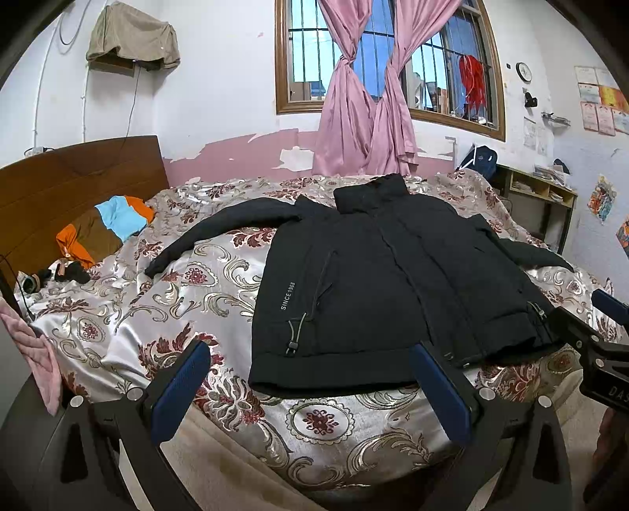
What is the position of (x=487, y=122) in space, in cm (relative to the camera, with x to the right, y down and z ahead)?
(141.8, -121.5, 125.9)

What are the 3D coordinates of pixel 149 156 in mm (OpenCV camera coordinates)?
(-1052, -771, 1191)

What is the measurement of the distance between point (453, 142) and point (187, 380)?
1.946m

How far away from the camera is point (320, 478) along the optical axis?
218 millimetres

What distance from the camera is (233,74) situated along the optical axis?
3.744 feet

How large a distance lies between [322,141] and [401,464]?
5.210ft

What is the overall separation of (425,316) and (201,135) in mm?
1718

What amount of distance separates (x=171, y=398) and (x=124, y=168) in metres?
1.478

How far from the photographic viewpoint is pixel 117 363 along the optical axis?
0.788 feet

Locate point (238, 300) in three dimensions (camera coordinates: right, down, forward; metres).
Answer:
(-0.115, 0.042, 0.379)

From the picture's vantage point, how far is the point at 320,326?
288 mm

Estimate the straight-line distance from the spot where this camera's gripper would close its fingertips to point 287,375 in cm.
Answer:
14.8

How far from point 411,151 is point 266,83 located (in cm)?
103.9

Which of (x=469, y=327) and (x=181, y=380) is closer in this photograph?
(x=181, y=380)

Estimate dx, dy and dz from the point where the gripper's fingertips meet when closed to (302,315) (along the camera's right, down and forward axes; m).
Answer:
(-0.010, 0.017, 0.174)

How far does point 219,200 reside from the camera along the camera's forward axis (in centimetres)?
117.7

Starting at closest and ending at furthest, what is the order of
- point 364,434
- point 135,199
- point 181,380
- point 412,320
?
1. point 181,380
2. point 364,434
3. point 412,320
4. point 135,199

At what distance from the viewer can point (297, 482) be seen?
0.703 ft

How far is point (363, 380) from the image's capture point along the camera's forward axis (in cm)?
24.6

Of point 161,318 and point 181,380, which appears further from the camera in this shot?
point 161,318

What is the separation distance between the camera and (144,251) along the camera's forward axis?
2.032ft

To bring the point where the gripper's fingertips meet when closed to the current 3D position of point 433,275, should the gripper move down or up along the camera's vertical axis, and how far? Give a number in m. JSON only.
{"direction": "up", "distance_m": 0.033}

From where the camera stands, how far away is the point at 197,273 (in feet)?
1.246

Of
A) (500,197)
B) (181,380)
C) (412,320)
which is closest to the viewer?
(181,380)

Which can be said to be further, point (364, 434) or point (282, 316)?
point (282, 316)

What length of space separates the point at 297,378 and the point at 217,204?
108.2cm

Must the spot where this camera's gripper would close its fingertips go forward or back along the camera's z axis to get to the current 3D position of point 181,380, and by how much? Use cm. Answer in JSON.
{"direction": "back", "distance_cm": 5.2}
